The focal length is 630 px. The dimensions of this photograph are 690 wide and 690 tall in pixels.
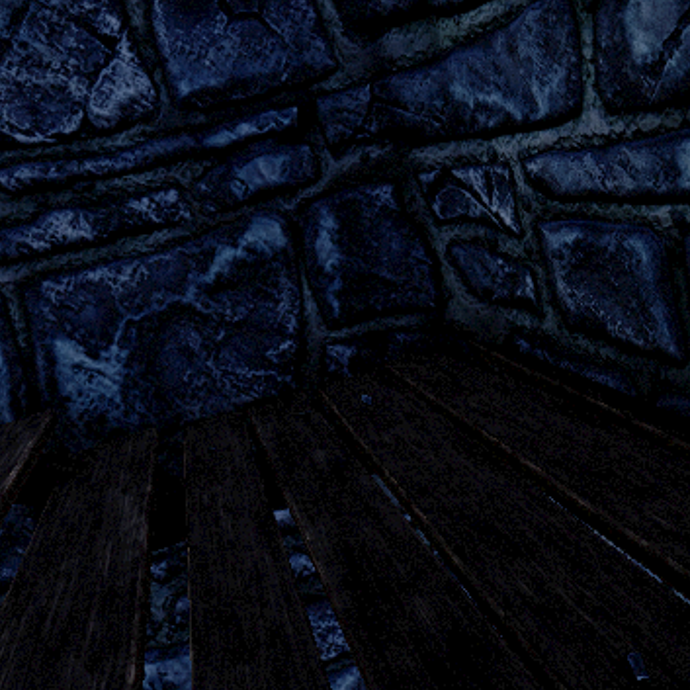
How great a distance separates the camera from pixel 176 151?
2437mm

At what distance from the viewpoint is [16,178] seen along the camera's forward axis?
2299mm

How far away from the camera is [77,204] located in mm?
2379

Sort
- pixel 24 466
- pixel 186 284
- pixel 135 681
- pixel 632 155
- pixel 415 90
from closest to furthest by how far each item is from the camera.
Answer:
pixel 135 681 < pixel 632 155 < pixel 24 466 < pixel 415 90 < pixel 186 284

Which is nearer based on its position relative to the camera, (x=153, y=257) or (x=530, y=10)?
(x=530, y=10)

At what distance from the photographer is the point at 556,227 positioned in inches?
75.5

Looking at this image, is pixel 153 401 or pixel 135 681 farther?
pixel 153 401

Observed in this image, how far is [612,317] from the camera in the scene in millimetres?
1821

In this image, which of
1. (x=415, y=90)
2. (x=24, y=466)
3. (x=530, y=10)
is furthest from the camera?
(x=415, y=90)

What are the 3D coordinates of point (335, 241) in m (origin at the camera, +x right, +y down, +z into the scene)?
(-0.05, -0.47, 2.69)

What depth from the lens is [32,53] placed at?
7.27 ft

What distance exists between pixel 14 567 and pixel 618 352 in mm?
2434

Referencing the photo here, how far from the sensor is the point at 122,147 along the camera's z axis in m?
2.38

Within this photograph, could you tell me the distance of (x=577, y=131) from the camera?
5.45 ft

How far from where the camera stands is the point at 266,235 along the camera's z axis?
8.56 ft

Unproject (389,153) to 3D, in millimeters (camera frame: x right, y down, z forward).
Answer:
(184, -823, 2573)

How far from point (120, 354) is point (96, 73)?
3.74ft

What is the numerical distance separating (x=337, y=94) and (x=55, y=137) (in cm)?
116

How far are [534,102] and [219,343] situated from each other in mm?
1555

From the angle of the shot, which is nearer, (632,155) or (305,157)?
(632,155)

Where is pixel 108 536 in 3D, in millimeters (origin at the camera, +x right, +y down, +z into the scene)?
(-633, 492, 1703)

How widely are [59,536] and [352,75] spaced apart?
1981 mm

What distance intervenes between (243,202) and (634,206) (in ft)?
5.02
